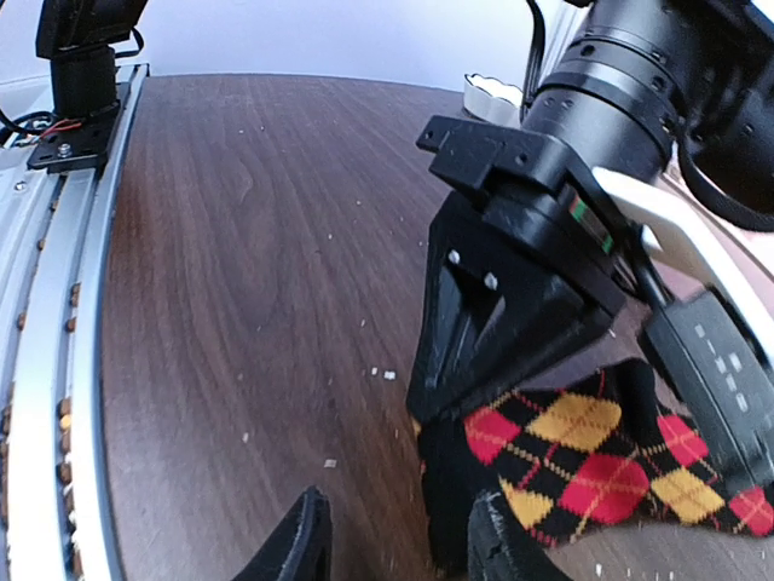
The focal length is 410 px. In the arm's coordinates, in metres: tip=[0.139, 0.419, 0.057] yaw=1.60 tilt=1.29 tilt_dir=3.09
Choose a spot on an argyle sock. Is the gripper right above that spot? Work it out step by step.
Argyle sock: pixel (584, 456)
Spot straight below the gripper: (366, 549)
Offset right in the picture ≈ 0.099 m
Offset up in the picture ≈ 0.040 m
Picture right, in the arm's axes = (cos(yaw), sin(yaw)) = (cos(1.60), sin(1.60)) = (-0.029, 1.000)
Picture up, in the arm's axes = (-sin(yaw), cos(yaw)) = (-1.000, -0.029)
Move = offset right · picture right + offset up · picture up = 0.099 · (-0.029, 1.000) + 0.040 · (-1.000, -0.029) = (-0.043, 0.098) m
New position = tip + move = (0.139, 0.419) + (-0.043, 0.098) = (0.096, 0.517) m
Distance to move = √((-0.043)² + 0.098²) = 0.107 m
Lined up (within 0.02 m)? 0.107 ≥ 0.02, so no
